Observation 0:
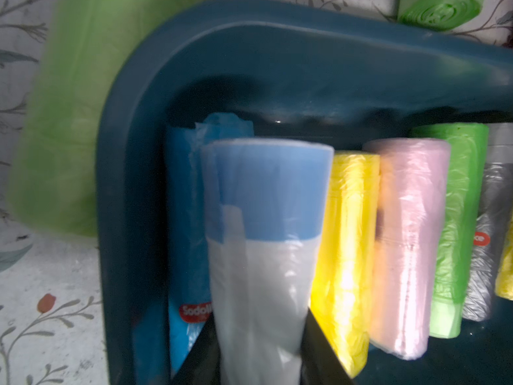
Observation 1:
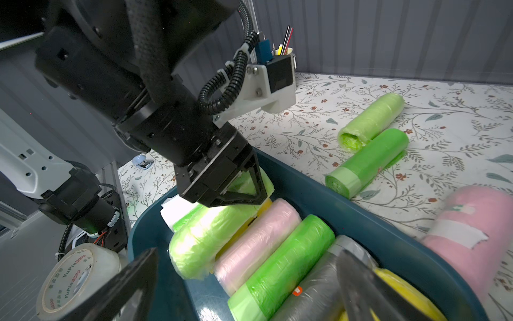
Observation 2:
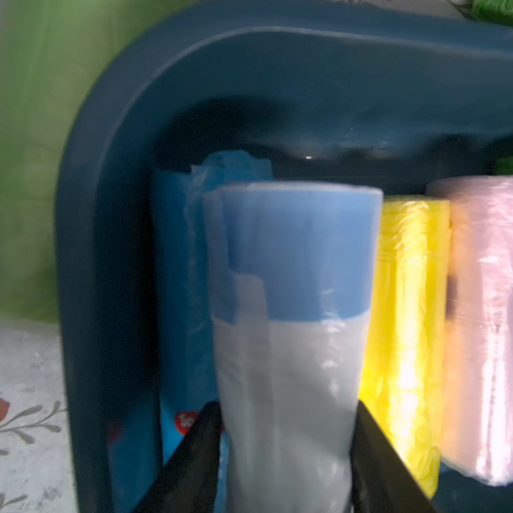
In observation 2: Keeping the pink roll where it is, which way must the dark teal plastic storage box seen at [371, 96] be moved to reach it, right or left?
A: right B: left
A
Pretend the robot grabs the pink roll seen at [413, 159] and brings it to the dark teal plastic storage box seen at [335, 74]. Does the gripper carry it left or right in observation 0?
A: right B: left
B
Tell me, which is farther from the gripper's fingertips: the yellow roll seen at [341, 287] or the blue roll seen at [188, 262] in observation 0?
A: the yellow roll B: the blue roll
A
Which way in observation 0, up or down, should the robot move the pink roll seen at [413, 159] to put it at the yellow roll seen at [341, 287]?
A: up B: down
B
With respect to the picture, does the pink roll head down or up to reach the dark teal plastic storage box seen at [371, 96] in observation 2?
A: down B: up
B
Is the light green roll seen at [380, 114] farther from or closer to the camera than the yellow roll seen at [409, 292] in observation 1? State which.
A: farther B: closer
A
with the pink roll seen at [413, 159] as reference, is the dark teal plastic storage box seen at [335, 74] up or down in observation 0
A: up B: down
A
